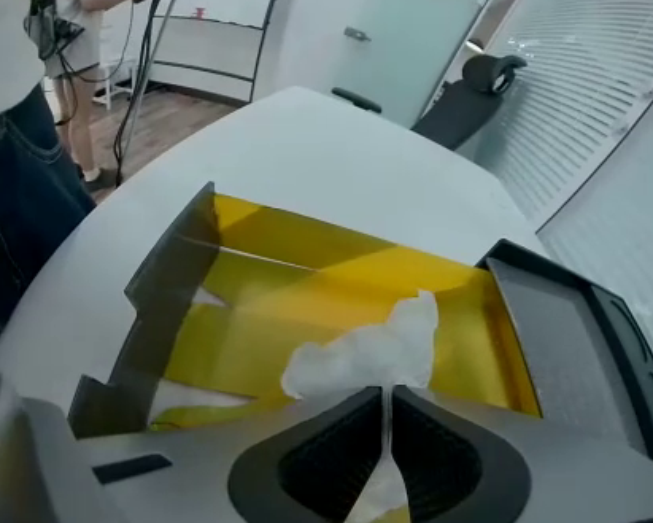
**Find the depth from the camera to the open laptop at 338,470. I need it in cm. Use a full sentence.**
I can't answer that: there isn't an open laptop in the photo.

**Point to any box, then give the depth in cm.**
305,242, 18.0 cm

